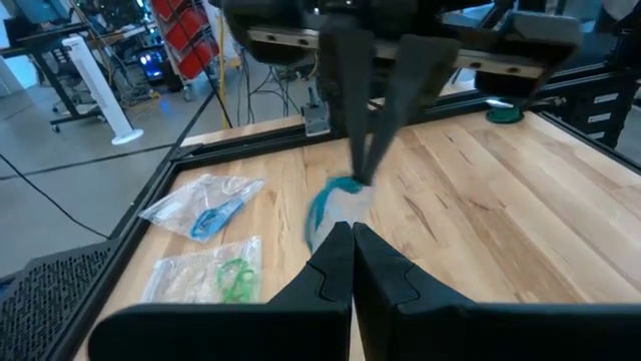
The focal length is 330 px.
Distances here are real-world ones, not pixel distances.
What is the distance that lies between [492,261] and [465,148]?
251 mm

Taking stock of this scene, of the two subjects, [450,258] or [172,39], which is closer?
[450,258]

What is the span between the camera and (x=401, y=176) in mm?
526

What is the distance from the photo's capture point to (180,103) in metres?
3.810

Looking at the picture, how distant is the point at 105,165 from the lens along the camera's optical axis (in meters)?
2.712

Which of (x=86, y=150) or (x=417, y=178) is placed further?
(x=86, y=150)

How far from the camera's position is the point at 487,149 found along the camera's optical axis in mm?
545

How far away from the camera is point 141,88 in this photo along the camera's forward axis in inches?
163.66

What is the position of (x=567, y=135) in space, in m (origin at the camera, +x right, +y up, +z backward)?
(0.406, 0.079, -0.534)

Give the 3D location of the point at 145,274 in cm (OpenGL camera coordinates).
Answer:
(-24.5, -12.5, -44.5)

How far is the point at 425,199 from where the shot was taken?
0.470m

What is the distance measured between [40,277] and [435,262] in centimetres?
84.4

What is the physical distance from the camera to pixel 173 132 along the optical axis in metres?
3.055

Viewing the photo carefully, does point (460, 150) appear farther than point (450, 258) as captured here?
Yes

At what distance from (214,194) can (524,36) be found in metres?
0.524

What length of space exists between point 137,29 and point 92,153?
199.8cm

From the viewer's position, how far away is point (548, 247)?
14.24 inches

